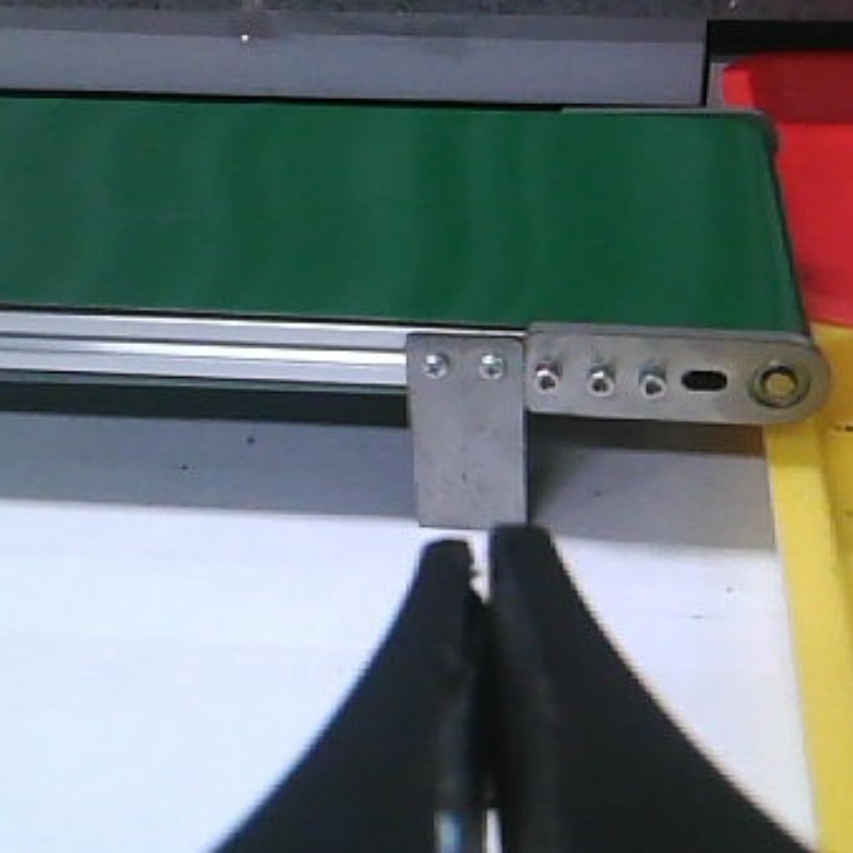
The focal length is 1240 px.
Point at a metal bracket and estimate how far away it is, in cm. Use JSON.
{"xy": [468, 410], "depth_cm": 34.9}
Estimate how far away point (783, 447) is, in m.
0.349
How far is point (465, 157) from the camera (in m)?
0.433
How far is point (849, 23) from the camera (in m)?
0.606
